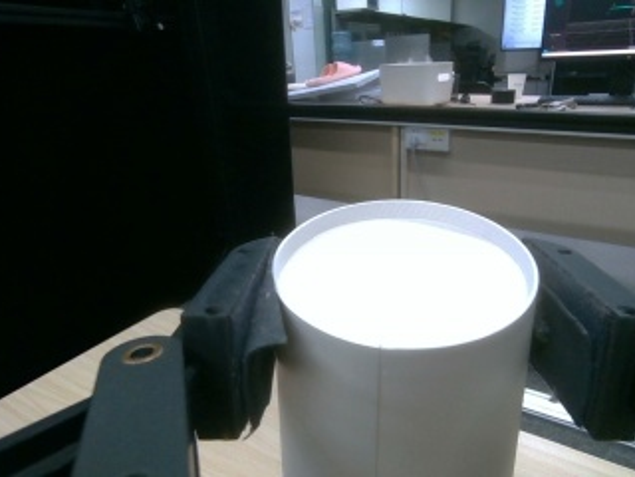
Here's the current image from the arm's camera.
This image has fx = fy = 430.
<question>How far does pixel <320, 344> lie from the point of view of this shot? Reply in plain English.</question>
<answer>Measured from the camera, pixel <320, 344> is 0.074m away.</answer>
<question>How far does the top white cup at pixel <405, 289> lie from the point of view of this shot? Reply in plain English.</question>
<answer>Measured from the camera, the top white cup at pixel <405, 289> is 0.082m away.</answer>
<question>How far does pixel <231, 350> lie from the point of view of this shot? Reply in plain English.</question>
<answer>Measured from the camera, pixel <231, 350> is 0.071m away.</answer>
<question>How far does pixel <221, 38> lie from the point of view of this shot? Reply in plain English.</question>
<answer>Measured from the camera, pixel <221, 38> is 1.257m away.</answer>
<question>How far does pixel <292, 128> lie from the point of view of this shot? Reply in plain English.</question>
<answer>Measured from the camera, pixel <292, 128> is 1.986m away.</answer>
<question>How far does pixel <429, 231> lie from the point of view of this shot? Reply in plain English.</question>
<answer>Measured from the camera, pixel <429, 231> is 0.102m away.</answer>
